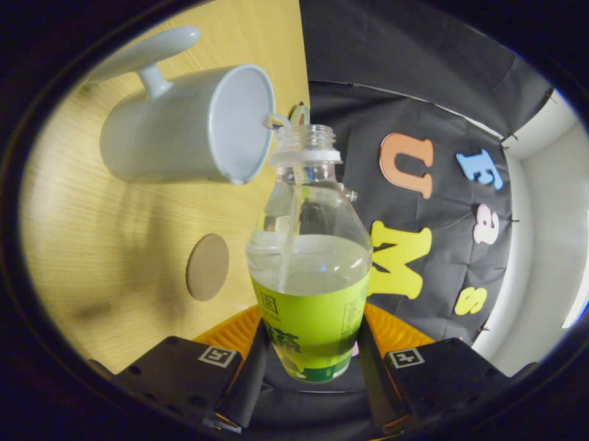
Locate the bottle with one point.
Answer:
(311, 269)

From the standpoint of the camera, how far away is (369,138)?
0.732 meters

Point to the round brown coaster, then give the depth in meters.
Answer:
(207, 267), 0.309 meters

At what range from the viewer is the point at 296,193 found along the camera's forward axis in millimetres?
91

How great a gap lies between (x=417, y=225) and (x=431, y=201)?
15.2 centimetres

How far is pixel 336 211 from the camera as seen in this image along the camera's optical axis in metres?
0.088

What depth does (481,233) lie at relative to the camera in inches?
27.70

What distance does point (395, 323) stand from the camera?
93mm

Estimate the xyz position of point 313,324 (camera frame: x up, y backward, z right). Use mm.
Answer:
(-59, -84, 8)

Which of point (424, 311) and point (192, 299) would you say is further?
point (424, 311)

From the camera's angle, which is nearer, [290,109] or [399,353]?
[399,353]

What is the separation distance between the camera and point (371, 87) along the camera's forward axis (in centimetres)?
71.6

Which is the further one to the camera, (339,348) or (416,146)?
(416,146)

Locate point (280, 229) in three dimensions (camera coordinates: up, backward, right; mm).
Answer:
(-5, -88, -6)

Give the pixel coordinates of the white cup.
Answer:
[188, 128]

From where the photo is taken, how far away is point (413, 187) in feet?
2.399

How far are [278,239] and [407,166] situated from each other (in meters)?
0.860

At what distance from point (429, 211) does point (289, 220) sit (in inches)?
34.57

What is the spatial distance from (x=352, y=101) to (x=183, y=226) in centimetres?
91.4

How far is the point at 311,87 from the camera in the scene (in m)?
0.741
